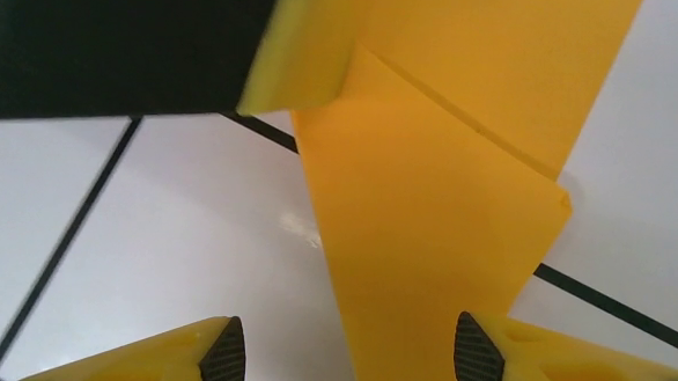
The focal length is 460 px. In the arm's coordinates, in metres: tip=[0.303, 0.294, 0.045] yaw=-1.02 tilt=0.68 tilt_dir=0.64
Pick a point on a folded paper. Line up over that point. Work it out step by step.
Folded paper: pixel (433, 224)
Where the gripper would land: (357, 322)
Offset right in the image ~ 0.022 m
Offset up in the image ~ 0.026 m
Image right, in the arm's axes = (cos(yaw), sin(yaw)) = (cos(-1.02), sin(-1.02)) = (0.523, -0.852)
Image up, in the arm's axes = (-sin(yaw), cos(yaw)) = (0.852, 0.523)
Move = offset right * image right + offset up * image up = 0.022 * (0.523, -0.852) + 0.026 * (0.852, 0.523) = (0.034, -0.005) m
Goal = tip + move = (0.303, 0.294) + (0.034, -0.005) = (0.337, 0.289) m
Distance to move = sqrt(0.034**2 + (-0.005)**2) = 0.034 m
Lined up before moving (within 0.02 m)? 0.034 >= 0.02, so no
